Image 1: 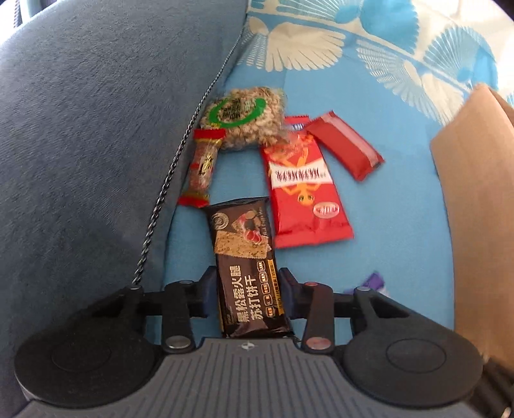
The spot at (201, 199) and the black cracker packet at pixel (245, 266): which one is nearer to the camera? black cracker packet at pixel (245, 266)
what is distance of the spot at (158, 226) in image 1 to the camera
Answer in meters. 0.162
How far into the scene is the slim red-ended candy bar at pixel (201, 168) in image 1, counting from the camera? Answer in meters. 0.195
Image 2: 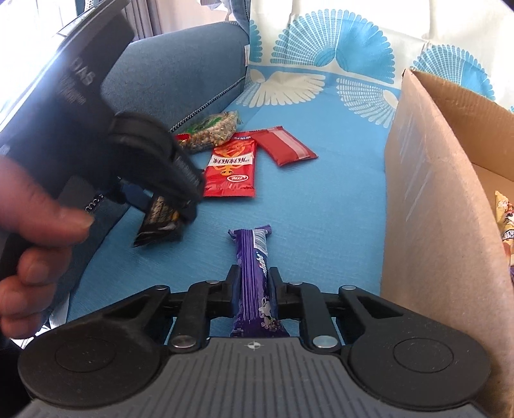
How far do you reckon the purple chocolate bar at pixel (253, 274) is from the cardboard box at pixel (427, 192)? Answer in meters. 0.120
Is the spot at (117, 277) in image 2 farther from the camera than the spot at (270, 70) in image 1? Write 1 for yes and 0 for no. 0
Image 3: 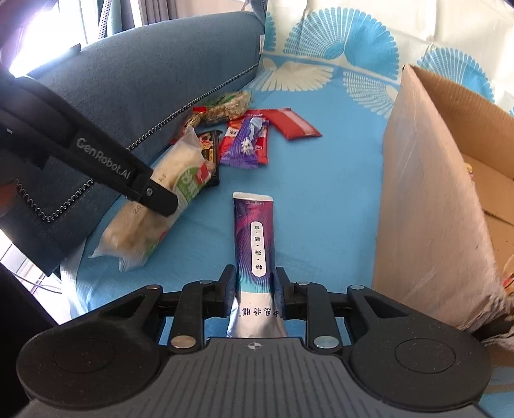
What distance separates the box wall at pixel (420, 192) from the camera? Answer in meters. 0.128
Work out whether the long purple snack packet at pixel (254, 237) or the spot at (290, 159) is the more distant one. spot at (290, 159)
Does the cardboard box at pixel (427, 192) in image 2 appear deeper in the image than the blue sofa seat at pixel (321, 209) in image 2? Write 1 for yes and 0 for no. 0
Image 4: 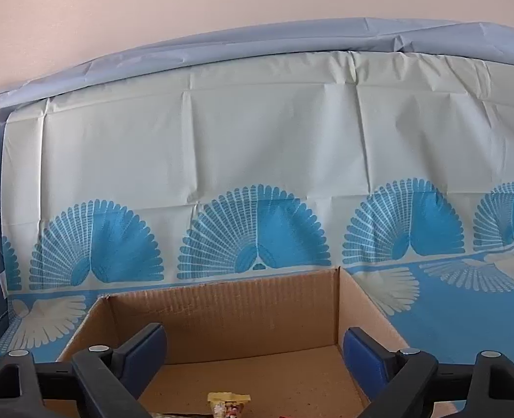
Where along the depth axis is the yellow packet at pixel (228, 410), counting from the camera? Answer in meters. 0.287
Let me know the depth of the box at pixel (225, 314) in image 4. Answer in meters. 0.398
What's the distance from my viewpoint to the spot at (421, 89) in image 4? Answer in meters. 0.687
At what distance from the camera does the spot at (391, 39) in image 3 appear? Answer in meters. 0.384
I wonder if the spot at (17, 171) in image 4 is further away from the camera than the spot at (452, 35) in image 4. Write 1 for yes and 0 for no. 0
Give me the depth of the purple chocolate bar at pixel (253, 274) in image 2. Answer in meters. 0.140
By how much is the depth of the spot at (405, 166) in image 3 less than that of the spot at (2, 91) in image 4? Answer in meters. 0.532
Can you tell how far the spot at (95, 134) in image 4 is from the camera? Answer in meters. 0.642
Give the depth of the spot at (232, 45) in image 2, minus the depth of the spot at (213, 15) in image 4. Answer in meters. -0.383
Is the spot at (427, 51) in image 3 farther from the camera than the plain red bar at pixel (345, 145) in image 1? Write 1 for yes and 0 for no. 1
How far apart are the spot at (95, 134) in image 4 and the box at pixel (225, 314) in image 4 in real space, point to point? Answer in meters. 0.450
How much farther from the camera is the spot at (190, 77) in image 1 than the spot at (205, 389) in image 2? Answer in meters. 0.119
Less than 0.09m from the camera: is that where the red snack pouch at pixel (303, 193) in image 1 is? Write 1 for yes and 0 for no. 0
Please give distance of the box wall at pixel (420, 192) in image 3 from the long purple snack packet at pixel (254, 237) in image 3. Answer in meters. 0.115
